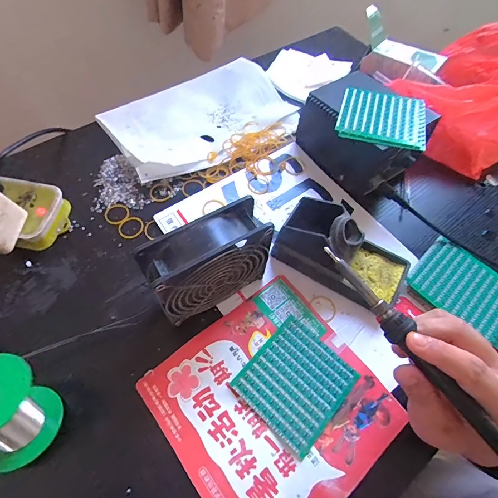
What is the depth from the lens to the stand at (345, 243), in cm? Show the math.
Edges: (287, 219), (404, 286)
True size across the line of sight ≈ 15.3 cm
Size in pixels = √((404 - 287)² + (286 - 219)²) = 135 px
Focal length ≈ 330 px
Distance = focal length × true size / size in pixels = 330 × 15.3 / 135 = 37.4 cm
